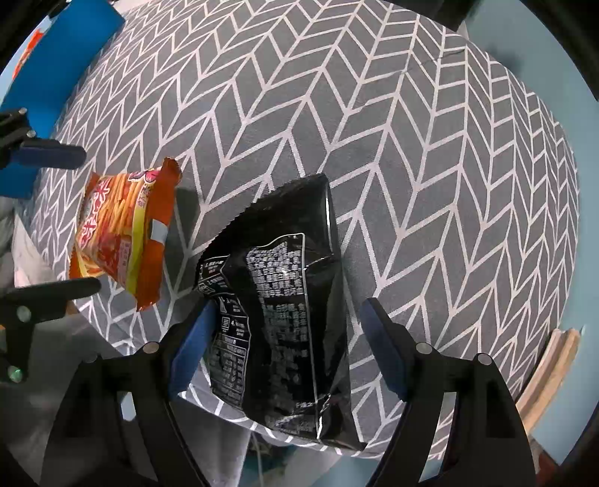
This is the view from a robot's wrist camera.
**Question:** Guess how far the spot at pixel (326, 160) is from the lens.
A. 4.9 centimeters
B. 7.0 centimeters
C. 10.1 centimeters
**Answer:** C

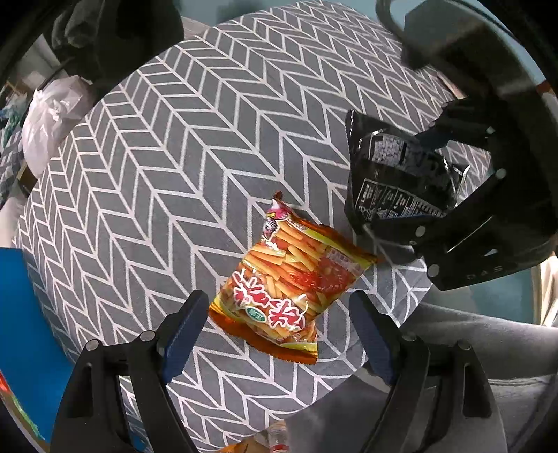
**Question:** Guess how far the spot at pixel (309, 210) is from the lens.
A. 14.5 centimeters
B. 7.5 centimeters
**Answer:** A

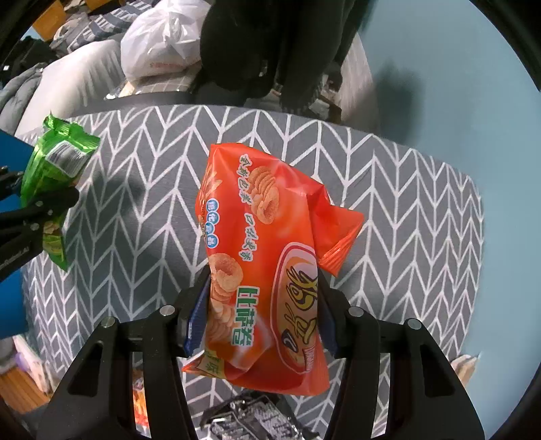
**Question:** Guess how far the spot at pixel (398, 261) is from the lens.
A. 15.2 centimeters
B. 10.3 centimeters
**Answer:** A

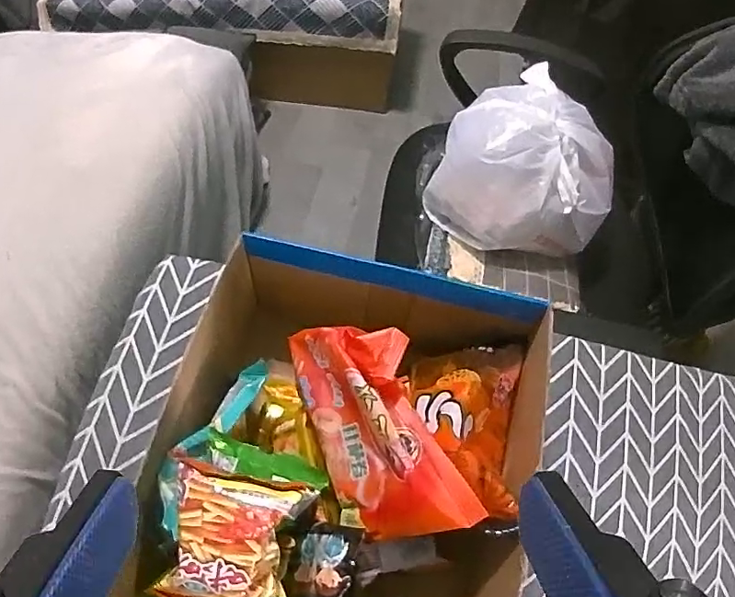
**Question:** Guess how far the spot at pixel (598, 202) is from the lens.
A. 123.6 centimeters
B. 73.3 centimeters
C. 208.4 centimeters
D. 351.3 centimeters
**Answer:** B

